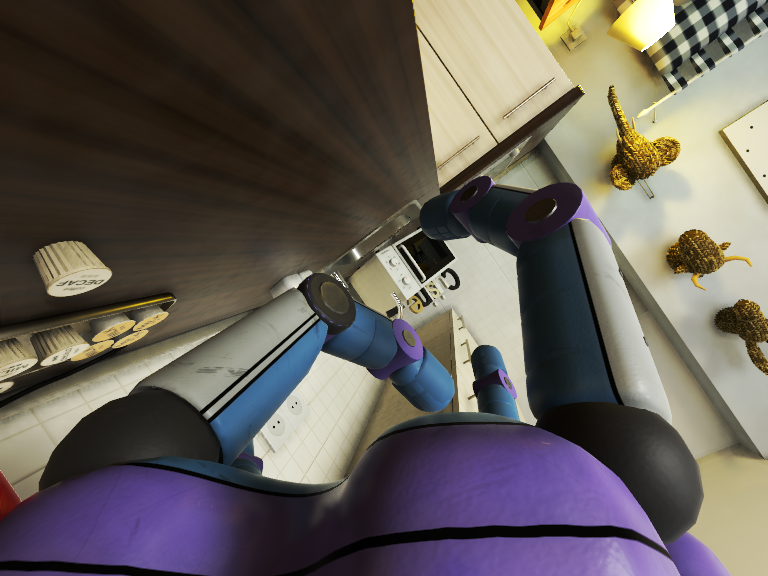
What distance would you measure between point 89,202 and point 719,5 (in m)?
2.137

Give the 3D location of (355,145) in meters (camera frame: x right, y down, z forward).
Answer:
(-0.033, -0.167, 0.356)

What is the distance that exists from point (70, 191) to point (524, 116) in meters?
1.306

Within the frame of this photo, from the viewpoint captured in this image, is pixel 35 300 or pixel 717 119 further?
pixel 717 119

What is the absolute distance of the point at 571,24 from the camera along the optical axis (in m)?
1.419

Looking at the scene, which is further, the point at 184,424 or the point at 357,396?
the point at 357,396

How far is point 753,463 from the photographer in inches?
60.34

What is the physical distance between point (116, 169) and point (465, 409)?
30.77 inches

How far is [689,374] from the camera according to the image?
5.416ft

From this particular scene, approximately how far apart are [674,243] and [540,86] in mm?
1044

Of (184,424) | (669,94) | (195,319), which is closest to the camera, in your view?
(184,424)

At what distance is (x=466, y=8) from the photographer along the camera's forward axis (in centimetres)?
110.7

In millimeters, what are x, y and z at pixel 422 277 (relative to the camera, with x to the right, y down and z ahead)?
(181, -49, 1425)

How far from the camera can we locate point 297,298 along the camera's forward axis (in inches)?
3.58

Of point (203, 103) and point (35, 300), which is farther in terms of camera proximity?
point (35, 300)

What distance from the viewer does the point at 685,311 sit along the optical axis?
4.893ft

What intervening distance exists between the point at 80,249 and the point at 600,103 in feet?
6.363

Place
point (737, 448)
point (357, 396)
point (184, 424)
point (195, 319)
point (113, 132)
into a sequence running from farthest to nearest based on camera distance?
point (737, 448)
point (357, 396)
point (195, 319)
point (113, 132)
point (184, 424)

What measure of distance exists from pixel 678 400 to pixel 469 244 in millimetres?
1433

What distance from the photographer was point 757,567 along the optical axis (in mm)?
1229

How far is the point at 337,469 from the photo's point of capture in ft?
2.529

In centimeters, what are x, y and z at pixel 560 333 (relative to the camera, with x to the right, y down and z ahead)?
(3.5, 0.9, 6.1)

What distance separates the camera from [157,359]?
21.80 inches
